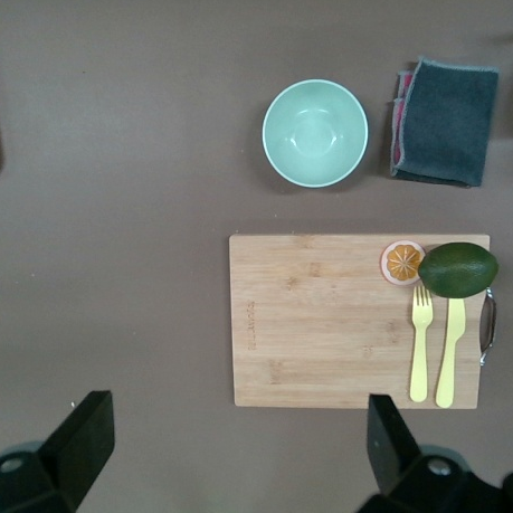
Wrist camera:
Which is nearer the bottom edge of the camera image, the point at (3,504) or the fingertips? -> The point at (3,504)
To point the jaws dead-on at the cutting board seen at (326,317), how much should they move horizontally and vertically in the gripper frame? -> Right by 8.5 cm, down by 8.1 cm
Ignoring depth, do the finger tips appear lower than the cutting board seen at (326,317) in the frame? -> Yes
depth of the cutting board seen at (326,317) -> Roughly 57.0 cm
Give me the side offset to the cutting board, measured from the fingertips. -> Right by 8.5 cm
